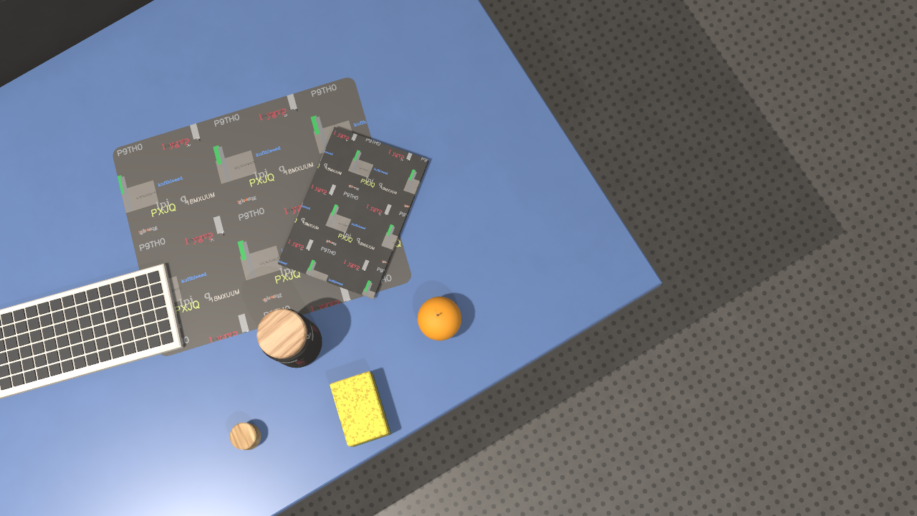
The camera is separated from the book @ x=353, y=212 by 1.58 metres.
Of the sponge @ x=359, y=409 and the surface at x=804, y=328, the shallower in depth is the sponge @ x=359, y=409.
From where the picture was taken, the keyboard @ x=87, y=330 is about 1.56 metres away.
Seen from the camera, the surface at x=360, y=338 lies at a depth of 1.55 metres.
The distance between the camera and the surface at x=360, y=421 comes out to 1.49 metres.
